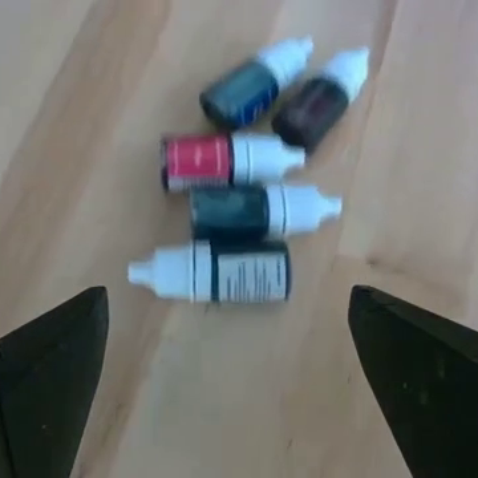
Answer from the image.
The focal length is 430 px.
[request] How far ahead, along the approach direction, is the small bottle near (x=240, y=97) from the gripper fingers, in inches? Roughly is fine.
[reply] 2 in
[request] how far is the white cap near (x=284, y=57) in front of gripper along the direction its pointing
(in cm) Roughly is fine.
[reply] 7 cm
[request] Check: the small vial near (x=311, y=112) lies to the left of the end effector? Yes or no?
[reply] no
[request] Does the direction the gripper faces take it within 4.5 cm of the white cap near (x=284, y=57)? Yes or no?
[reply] no
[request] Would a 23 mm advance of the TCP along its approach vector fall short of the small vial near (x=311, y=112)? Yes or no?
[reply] yes
